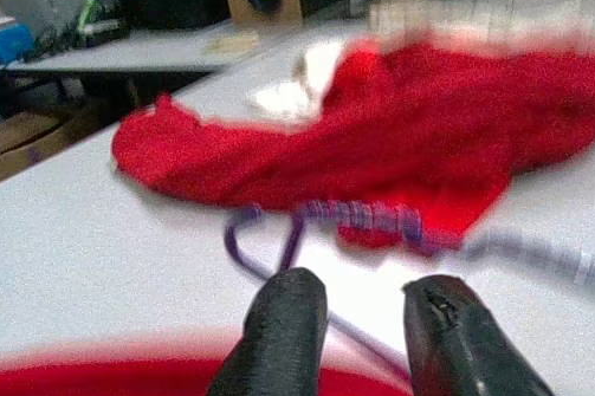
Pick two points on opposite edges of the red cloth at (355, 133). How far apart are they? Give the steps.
Real size ≈ 49.5 cm
Endpoints: (123, 122), (589, 146)
Size in the image = √((589 - 123)² + (146 - 122)²) = 467 px
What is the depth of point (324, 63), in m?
0.639
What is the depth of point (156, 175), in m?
0.456
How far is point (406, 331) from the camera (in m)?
0.095
